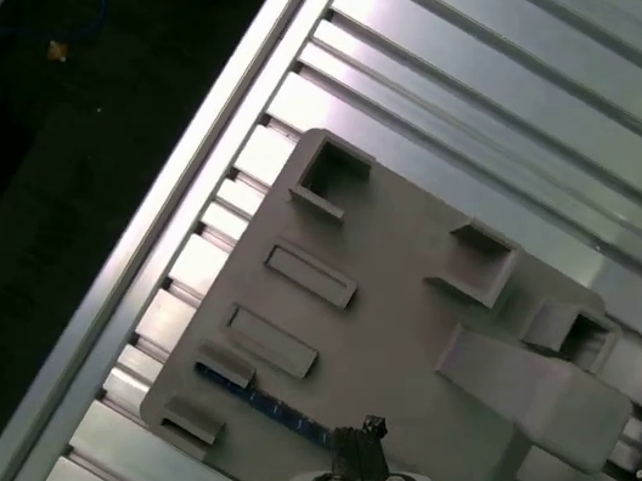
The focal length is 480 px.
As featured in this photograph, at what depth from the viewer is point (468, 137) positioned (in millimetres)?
307

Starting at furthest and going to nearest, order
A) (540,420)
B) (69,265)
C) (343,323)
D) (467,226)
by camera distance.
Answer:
(69,265), (343,323), (467,226), (540,420)

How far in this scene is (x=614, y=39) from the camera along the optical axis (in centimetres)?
31.3

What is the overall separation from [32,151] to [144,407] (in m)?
1.07

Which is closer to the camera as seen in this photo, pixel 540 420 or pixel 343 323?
pixel 540 420

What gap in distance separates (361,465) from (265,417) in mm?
173

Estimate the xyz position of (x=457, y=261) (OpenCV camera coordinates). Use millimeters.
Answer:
(84, 13, 294)

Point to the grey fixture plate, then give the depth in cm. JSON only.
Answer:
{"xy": [400, 326], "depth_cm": 29.1}

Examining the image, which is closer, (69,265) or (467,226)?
(467,226)

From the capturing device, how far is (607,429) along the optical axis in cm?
15.1

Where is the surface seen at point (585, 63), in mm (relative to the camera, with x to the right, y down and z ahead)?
(171, -114, 311)

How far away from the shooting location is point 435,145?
0.31 metres

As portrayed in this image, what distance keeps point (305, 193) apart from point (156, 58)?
3.455 feet

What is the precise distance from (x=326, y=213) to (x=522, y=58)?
16.9 centimetres

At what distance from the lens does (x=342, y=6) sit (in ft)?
1.03

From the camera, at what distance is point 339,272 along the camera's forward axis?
282mm

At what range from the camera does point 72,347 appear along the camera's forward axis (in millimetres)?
294

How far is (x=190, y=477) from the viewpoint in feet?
0.94
